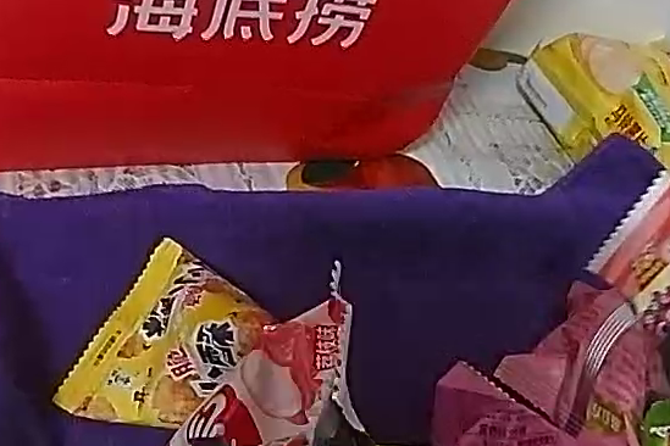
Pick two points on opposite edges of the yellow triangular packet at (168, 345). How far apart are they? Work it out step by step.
Actual size ≈ 5.6 cm
Edge pixels: (114, 423), (217, 276)
Size in the image = sqrt((217 - 114)^2 + (423 - 276)^2) = 179 px
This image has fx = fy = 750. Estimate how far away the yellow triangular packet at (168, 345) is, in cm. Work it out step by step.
Distance from the camera = focal length * actual size / size in the image = 750 * 5.6 / 179 = 23.5 cm
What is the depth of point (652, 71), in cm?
39.0
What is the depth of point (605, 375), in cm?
24.7
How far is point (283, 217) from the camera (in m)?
0.275
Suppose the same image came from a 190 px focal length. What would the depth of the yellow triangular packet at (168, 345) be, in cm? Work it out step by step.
Distance from the camera = focal length * actual size / size in the image = 190 * 5.6 / 179 = 5.9 cm
